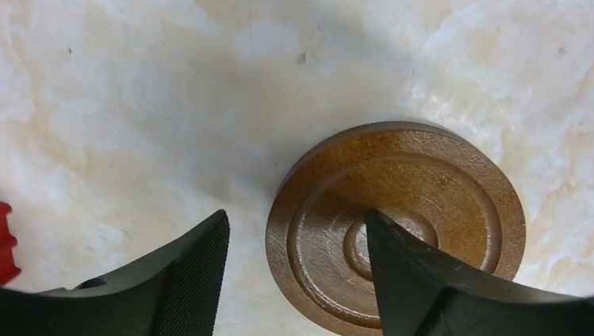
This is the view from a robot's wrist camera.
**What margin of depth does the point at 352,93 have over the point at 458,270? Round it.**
Just about 5 centimeters.

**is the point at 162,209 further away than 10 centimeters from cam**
yes

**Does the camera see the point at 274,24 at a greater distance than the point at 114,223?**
no

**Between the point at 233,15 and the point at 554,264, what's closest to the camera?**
The point at 233,15 is closest.

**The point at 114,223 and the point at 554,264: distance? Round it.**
Somewhere around 21 centimeters.

